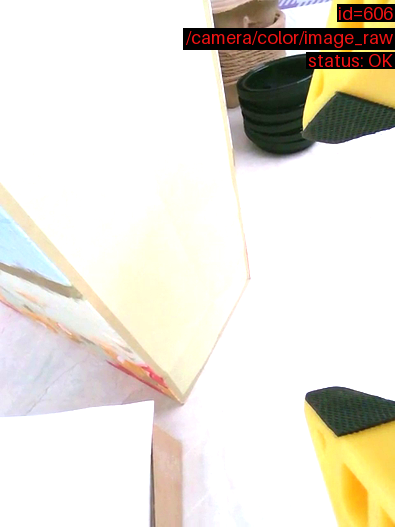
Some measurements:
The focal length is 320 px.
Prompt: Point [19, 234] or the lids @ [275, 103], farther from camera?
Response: lids @ [275, 103]

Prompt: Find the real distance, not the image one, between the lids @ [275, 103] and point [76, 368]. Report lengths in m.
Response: 0.29

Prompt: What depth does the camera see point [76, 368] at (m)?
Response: 0.25

